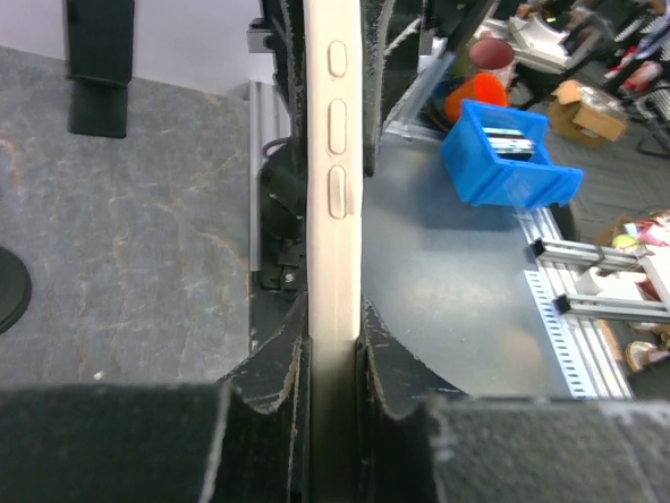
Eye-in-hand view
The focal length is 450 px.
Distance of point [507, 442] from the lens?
about 1.2 inches
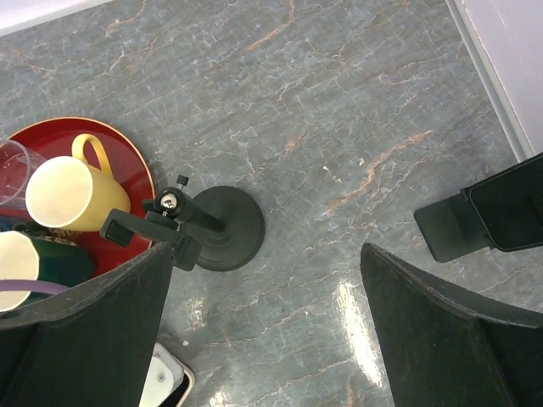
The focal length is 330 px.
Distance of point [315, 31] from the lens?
about 19.1 inches
